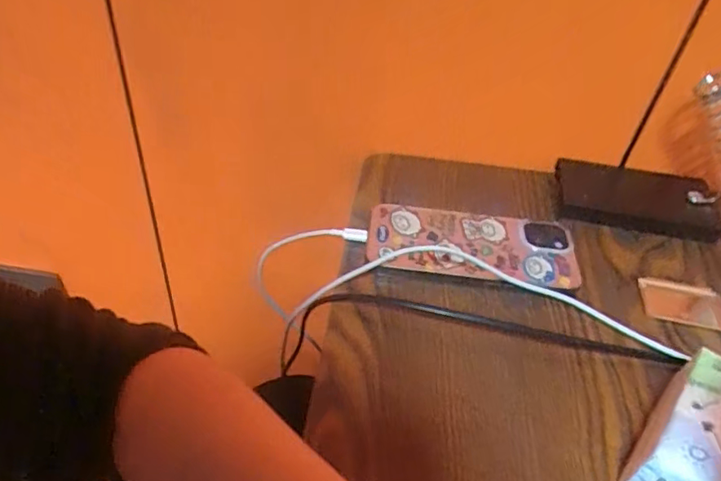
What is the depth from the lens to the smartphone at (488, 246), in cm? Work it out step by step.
Edges: (368, 231), (577, 258)
True span parallel to the image plane ≈ 14.3 cm
Span in pixels = √((577 − 368)² + (258 − 231)²) = 211 px
Focal length ≈ 550 px
Distance = focal length × true span / span in pixels = 550 × 14.3 / 211 = 37.3 cm
